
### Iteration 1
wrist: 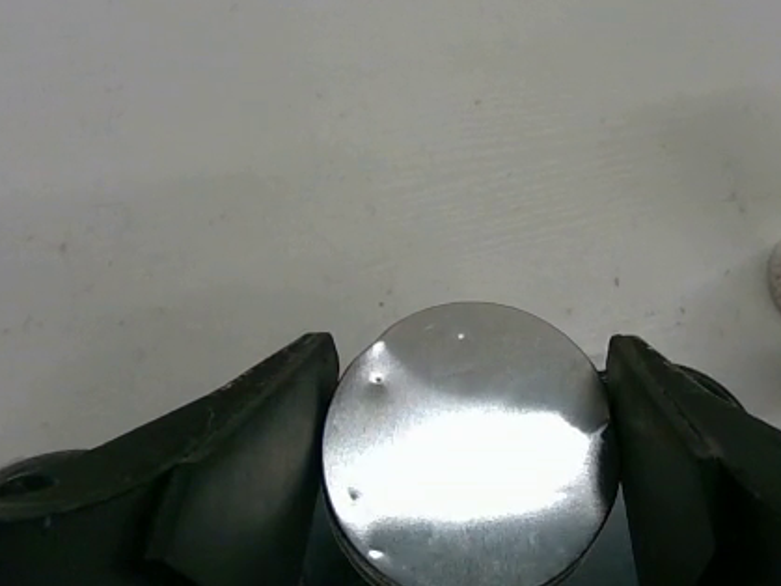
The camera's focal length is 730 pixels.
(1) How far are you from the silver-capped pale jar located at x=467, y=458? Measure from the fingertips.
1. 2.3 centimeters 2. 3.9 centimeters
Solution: 1.

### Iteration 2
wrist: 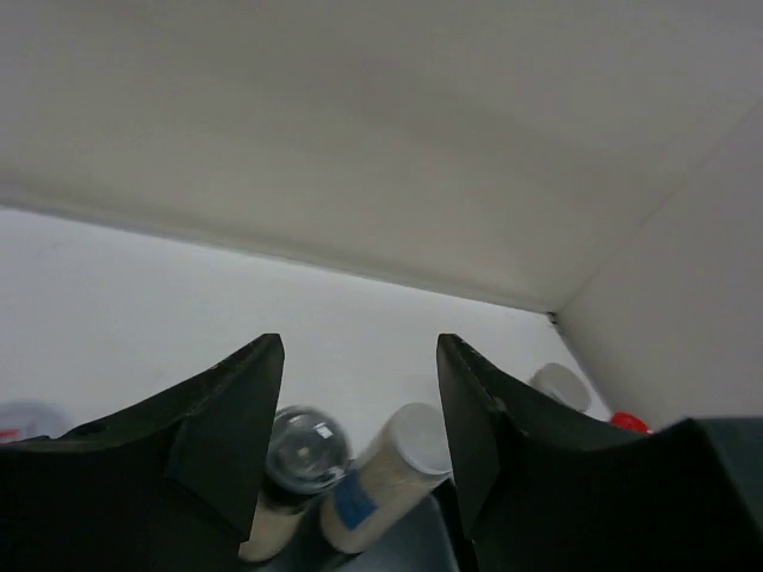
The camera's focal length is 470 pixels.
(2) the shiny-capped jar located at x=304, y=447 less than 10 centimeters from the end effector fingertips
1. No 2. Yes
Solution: 1.

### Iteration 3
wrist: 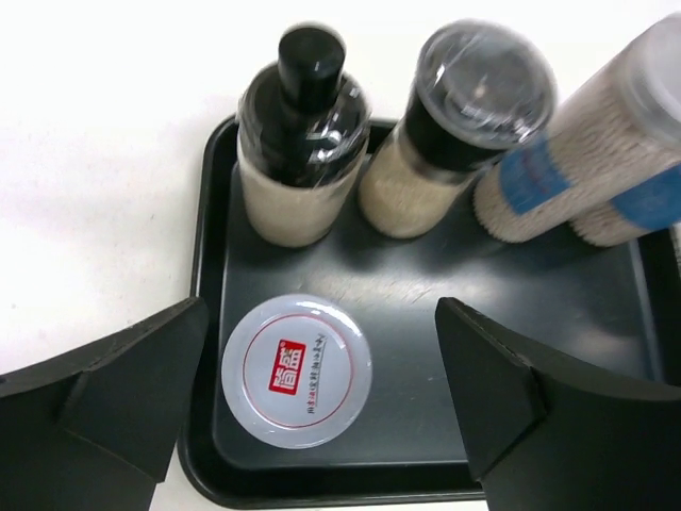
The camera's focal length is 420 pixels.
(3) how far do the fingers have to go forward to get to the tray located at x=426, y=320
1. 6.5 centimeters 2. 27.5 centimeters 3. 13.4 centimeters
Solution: 1.
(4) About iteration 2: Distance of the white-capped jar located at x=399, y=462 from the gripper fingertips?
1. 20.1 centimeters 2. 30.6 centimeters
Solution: 1.
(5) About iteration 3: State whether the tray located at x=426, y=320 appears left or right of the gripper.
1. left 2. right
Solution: 2.
